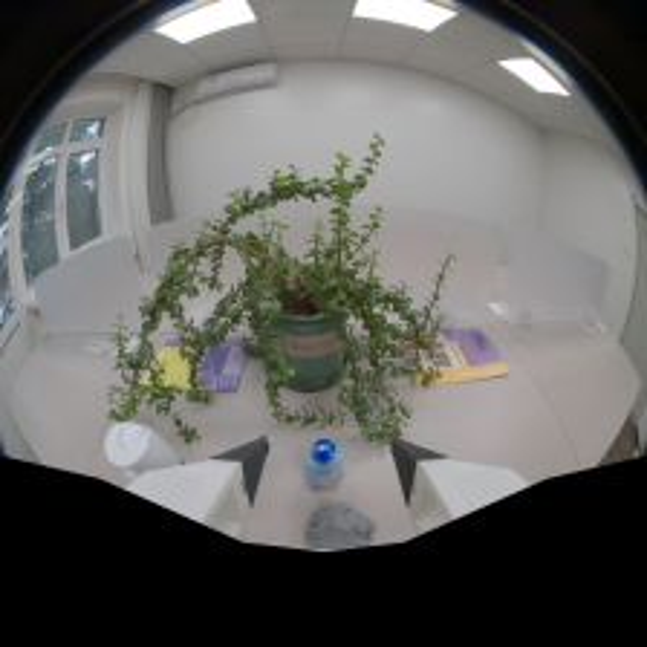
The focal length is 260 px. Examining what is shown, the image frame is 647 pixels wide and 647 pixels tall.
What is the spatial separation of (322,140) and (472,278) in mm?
1132

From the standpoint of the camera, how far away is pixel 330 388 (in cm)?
47.1

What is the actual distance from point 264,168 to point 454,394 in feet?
4.617

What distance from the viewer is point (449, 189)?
4.075ft

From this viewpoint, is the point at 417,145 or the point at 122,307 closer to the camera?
the point at 122,307

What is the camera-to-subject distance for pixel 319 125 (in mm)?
1063

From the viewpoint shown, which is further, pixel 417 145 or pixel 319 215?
pixel 417 145

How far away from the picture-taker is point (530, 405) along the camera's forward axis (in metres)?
0.380

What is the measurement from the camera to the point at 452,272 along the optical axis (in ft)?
1.803

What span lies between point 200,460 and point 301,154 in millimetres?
1437

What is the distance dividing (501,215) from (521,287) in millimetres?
1164

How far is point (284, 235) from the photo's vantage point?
0.494m

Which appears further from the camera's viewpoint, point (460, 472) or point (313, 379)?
point (313, 379)

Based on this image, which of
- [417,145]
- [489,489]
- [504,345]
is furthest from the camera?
[417,145]

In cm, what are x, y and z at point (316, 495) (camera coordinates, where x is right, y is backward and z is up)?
(-1.0, -29.3, -23.6)

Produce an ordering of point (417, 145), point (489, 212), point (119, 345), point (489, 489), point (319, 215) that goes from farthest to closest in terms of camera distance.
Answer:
1. point (489, 212)
2. point (417, 145)
3. point (319, 215)
4. point (119, 345)
5. point (489, 489)

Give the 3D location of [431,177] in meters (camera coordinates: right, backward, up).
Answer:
(0.645, -1.215, 0.882)

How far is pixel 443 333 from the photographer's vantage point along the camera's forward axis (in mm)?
601

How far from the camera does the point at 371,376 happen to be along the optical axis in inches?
18.27

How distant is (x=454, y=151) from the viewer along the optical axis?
109.2 centimetres

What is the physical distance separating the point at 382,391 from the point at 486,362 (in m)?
0.294

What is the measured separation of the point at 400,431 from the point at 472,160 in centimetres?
162.9

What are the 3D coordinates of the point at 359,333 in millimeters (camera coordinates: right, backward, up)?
(89, -618, -21)
